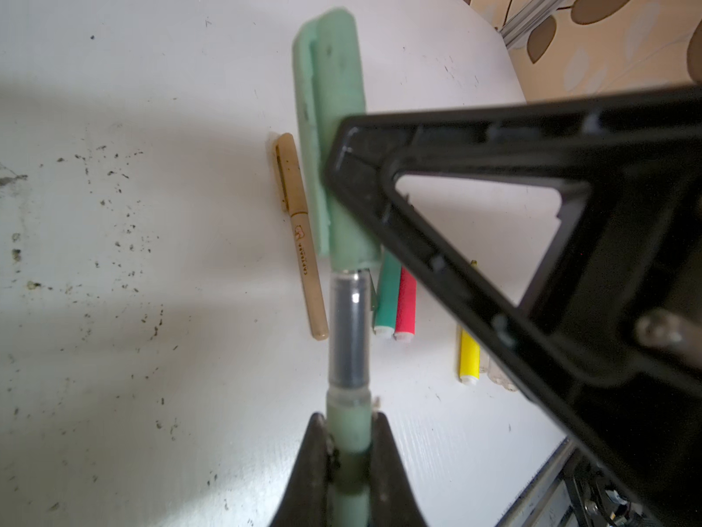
Relative to the camera, the point at (87, 498) sits at a depth of 11.3 cm.
Relative to the camera, the point at (125, 388) sits at a depth of 12.9 cm.
Relative to the camera, the point at (303, 95) sits at a depth of 7.4 cm.
Relative to the camera, the point at (45, 275) sits at a depth of 12.3 cm.
Relative to the camera, the point at (659, 73) sits at a depth of 53.7 cm.
Relative to the camera, the point at (229, 167) sits at a depth of 18.6 cm.
Measured from the camera, the point at (153, 123) is 16.6 cm away.
